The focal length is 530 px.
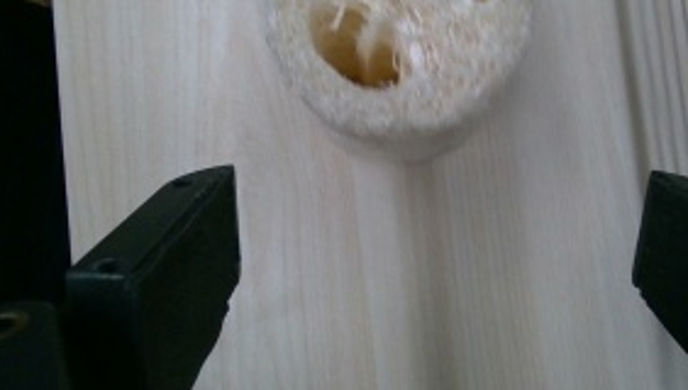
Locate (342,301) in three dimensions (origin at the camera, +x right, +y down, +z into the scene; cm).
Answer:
(0.0, 3.7, 19.2)

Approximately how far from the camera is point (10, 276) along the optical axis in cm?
30.5

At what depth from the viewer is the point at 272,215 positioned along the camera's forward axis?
0.195 metres

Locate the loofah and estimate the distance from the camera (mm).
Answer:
[401, 8], 110 mm

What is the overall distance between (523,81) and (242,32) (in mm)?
104

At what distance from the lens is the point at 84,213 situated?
20.4 cm

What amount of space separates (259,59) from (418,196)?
77 millimetres

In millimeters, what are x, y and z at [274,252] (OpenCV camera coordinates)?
(-25, 20, 195)

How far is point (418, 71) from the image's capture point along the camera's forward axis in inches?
4.42

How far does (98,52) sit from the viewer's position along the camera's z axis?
0.203m

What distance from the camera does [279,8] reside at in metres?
0.111

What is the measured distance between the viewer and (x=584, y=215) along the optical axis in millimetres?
181

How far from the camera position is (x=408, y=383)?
0.190 m

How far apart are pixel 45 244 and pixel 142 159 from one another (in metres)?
0.143

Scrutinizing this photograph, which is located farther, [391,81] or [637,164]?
[637,164]

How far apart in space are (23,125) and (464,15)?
286 millimetres

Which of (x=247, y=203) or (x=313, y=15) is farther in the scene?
(x=247, y=203)
